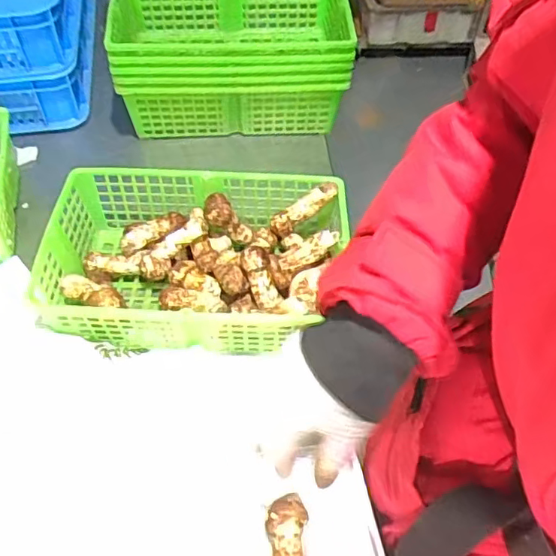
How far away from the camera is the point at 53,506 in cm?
68.0

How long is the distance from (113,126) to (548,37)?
2.486 feet

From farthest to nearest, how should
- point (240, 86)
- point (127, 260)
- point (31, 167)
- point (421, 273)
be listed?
1. point (31, 167)
2. point (240, 86)
3. point (127, 260)
4. point (421, 273)

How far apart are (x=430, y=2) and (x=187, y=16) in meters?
1.233

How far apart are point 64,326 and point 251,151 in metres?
0.407

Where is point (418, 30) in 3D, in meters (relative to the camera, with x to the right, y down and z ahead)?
(0.475, -0.839, 1.922)

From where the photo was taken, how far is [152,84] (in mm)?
803

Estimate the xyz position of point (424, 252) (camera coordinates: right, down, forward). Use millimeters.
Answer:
(93, -16, 361)

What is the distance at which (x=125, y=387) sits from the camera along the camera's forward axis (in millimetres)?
660

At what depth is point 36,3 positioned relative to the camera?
1.037 metres

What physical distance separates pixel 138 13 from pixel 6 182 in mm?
361

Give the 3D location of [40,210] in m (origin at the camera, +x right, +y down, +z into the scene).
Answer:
(-0.363, -0.104, 0.868)

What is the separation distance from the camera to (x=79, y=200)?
0.726 metres

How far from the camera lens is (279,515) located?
48.5 centimetres

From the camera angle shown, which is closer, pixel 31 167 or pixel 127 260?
pixel 127 260

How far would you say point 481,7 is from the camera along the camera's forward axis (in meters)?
1.855

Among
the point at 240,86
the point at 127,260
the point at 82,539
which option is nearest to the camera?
the point at 82,539

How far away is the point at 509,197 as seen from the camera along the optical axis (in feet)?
1.202

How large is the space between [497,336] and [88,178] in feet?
1.936

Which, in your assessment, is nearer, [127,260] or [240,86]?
[127,260]

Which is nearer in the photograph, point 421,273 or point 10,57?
point 421,273

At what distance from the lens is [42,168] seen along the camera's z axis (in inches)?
35.93

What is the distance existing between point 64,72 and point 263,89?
32.2cm
